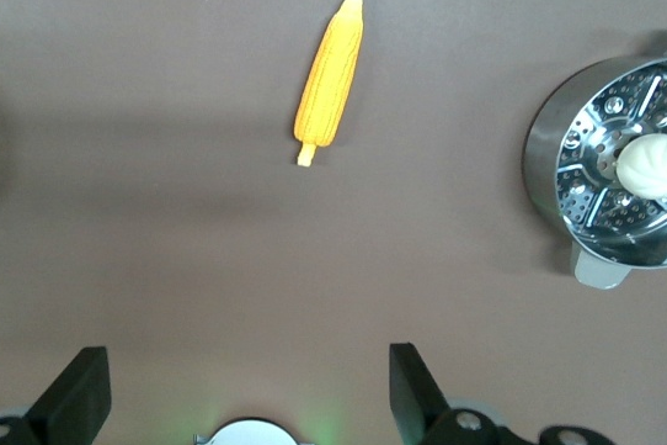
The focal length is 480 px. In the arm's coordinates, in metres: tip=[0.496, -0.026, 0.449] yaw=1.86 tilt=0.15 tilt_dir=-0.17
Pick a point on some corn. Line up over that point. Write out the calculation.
Corn: at (326, 89)
Going straight down, the gripper lands at: (293, 135)
Offset right in the picture ≈ 0.040 m
Offset up in the picture ≈ 0.059 m
Picture right, in the arm's axes = (cos(yaw), sin(yaw)) = (cos(1.86), sin(1.86)) = (-0.285, 0.958)
Picture up, in the arm's axes = (-sin(yaw), cos(yaw)) = (-0.958, -0.285)
Move = offset right * picture right + offset up * picture up = 0.040 * (-0.285, 0.958) + 0.059 * (-0.958, -0.285) = (-0.068, 0.022) m
Goal = tip + move = (0.496, -0.026) + (-0.068, 0.022) = (0.428, -0.004) m
Length of the move = sqrt((-0.068)^2 + 0.022^2) = 0.071 m
Lined up already (within 0.02 m)? 0.071 >= 0.02, so no
